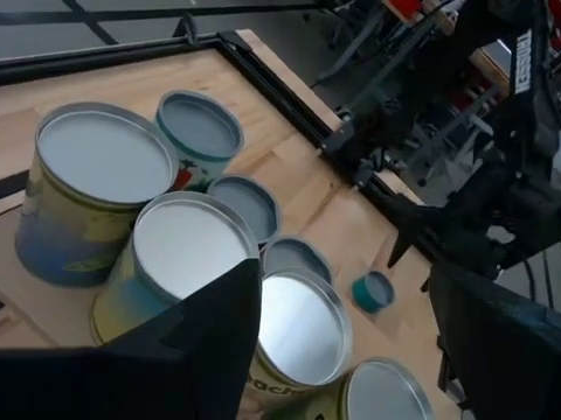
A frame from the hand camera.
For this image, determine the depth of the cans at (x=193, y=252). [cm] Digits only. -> 18.3
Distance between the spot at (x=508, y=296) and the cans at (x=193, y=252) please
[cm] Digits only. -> 14.0
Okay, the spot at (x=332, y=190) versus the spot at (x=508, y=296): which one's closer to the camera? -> spot at (x=508, y=296)
